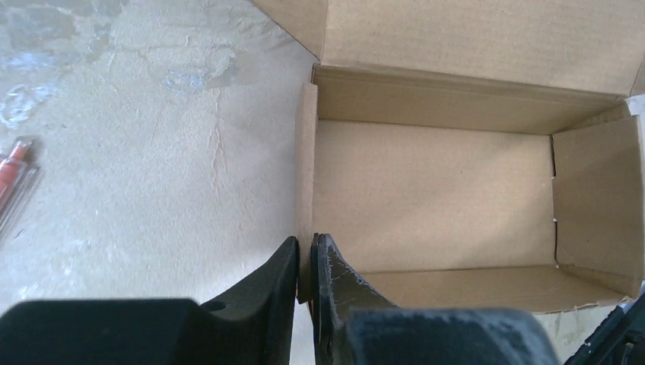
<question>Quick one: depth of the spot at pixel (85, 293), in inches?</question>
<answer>~6.7 in</answer>
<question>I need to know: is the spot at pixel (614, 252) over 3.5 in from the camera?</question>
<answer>yep</answer>
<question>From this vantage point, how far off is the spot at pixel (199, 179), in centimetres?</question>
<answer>~19.1 cm</answer>
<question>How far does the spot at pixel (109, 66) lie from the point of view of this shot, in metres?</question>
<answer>~0.175 m</answer>
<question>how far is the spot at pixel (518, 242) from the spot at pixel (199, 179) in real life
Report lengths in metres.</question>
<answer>~0.206 m</answer>
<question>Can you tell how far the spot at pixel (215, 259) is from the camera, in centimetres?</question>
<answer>~19.4 cm</answer>
